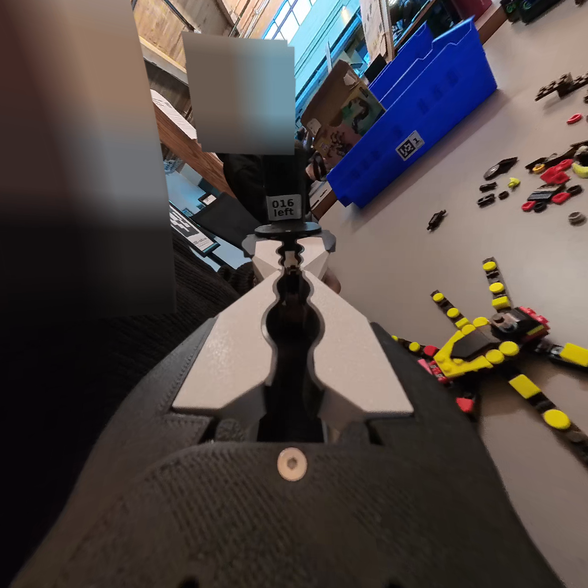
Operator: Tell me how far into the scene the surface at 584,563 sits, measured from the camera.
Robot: The depth is 91 millimetres.
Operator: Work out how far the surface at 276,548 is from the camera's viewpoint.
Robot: I'd say 40 millimetres.
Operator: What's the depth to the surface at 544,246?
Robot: That's 176 millimetres.
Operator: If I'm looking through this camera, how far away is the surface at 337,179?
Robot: It's about 489 millimetres away.
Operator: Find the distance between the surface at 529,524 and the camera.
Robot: Estimated at 106 millimetres.
